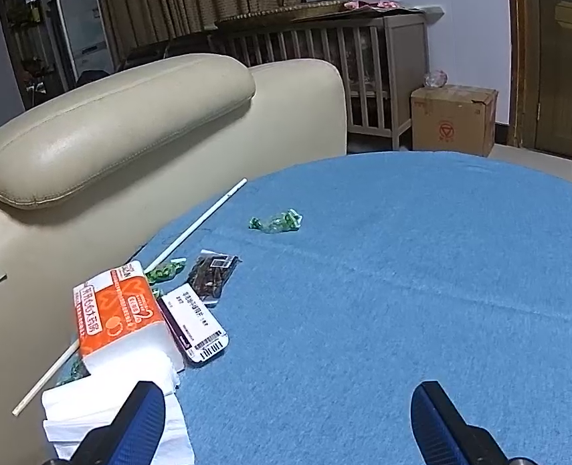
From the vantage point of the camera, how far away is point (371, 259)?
0.49 m

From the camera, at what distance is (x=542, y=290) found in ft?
1.32

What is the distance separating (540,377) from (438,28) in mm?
2490

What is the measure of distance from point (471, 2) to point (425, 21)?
32.5cm

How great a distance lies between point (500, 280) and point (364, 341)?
0.612 feet

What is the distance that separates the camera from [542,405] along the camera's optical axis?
0.28m

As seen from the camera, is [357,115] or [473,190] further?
[357,115]

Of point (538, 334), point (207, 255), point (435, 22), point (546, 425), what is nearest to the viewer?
point (546, 425)

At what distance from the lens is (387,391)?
32.9 centimetres

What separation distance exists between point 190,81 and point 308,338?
45.5 cm

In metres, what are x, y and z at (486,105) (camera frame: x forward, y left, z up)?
(1.959, -1.066, 0.711)

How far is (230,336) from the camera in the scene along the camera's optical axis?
414 mm

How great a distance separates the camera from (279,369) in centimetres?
36.6

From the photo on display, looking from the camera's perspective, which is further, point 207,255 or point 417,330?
point 207,255

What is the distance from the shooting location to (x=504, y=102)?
7.286 ft

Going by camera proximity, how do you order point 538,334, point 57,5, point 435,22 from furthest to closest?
point 57,5
point 435,22
point 538,334

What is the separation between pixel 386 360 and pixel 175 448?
0.20 m

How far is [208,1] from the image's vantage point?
115.95 inches

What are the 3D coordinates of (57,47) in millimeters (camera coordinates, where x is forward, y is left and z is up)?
(3419, 2293, 1961)

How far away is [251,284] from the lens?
48.5 cm

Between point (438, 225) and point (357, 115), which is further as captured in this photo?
point (357, 115)

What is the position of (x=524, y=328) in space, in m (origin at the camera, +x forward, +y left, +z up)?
(0.362, -0.245, -0.091)

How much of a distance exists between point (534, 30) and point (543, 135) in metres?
0.68
